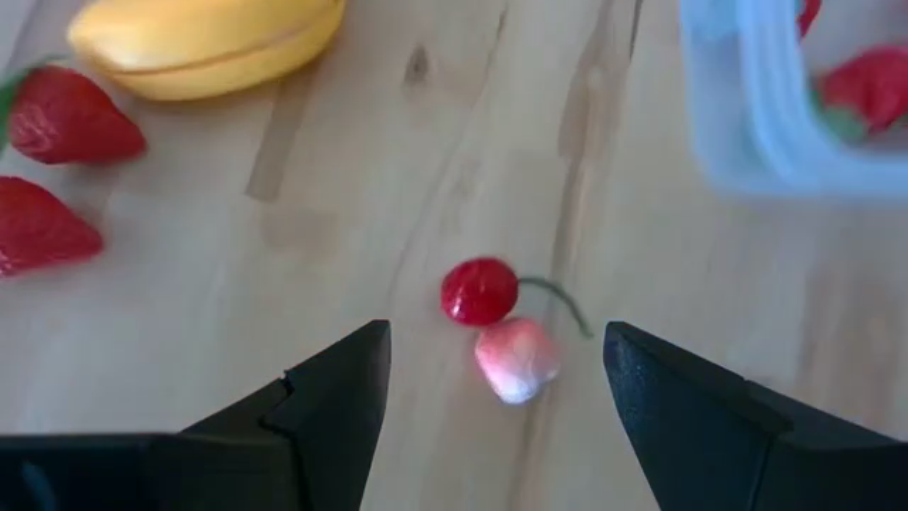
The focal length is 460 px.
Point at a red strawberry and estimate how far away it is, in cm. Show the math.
Position in the image: (67, 127)
Edge pixels: (75, 71), (75, 162)
Size in the image = 162 - 71 = 91 px
Physical size ≈ 2.8 cm
Distance = focal length × physical size / size in the image = 460 × 2.8 / 91 = 14.2 cm
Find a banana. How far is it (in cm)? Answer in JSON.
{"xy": [180, 50], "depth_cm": 14.4}
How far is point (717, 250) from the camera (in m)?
0.18
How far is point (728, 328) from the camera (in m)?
0.18
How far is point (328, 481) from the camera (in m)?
0.07
